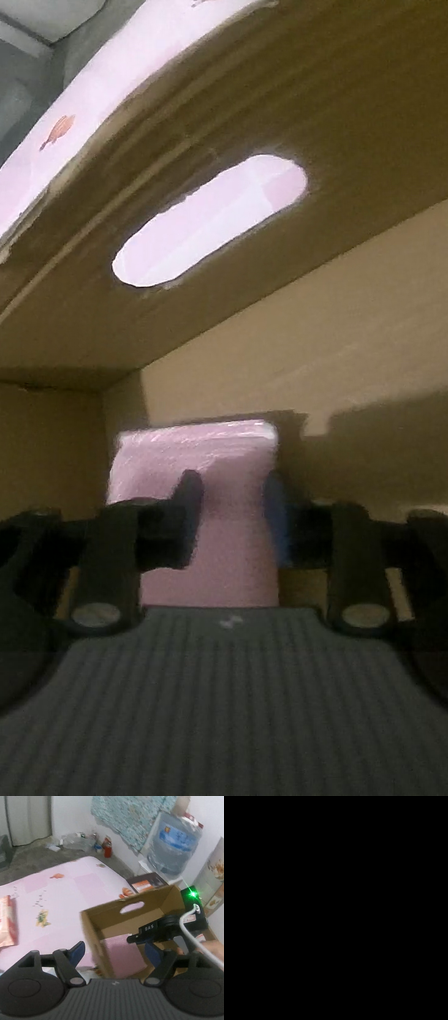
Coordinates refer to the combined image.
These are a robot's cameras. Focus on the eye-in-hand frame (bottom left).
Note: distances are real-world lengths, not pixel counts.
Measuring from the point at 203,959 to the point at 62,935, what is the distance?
1.114 feet

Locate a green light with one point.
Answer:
(193, 894)

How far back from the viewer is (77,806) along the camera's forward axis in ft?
4.402

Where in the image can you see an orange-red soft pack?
(0,922)

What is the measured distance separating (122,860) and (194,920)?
135.8 centimetres

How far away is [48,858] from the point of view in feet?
4.461

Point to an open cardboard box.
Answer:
[96, 927]

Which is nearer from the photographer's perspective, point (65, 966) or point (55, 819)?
point (65, 966)

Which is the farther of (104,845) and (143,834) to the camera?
(104,845)

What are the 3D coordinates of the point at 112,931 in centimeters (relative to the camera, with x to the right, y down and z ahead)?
(0.2, 6.4, 35.6)

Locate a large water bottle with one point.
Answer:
[174, 846]

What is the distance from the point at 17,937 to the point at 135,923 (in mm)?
366

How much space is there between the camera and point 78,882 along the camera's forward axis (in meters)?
0.474

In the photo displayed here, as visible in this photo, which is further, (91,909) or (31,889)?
(31,889)

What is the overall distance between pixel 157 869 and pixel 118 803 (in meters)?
0.932

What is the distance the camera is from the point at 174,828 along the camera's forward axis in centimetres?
49.8

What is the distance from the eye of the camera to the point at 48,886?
1.461 ft

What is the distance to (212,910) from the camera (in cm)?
55.8

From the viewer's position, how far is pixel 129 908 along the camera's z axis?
1.153ft

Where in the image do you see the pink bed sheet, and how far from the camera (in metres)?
(62, 892), 0.433 metres

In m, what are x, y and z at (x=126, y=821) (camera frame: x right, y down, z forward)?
(0.131, -0.850, 1.058)

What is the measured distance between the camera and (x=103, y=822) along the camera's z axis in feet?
4.615
